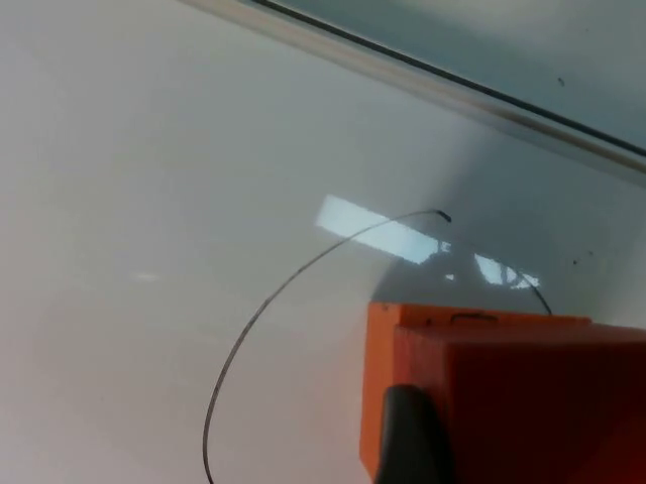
[request] Work out how far the point @ (x=535, y=404) is from the camera's viewpoint. Answer in meters.
[reply] 0.107 m or so.
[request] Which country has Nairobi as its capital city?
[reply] Kenya.
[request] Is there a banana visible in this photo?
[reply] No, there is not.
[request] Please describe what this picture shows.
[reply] The picture shows a close view of a pale, glossy surface with bright reflections and a thin dark curved line, with an orange and dark red blocky object at the lower right.
[request] how far pixel (x=65, y=90) from the point @ (x=535, y=404)
Answer in meters.
[reply] About 0.173 m, straight-line.
[request] How much is the distance from pixel (x=212, y=326) to pixel (x=51, y=288) (meters)?
[reply] It comes to 0.052 m.
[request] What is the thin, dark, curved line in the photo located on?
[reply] The thin, dark, curved line is on a pale, glossy surface.
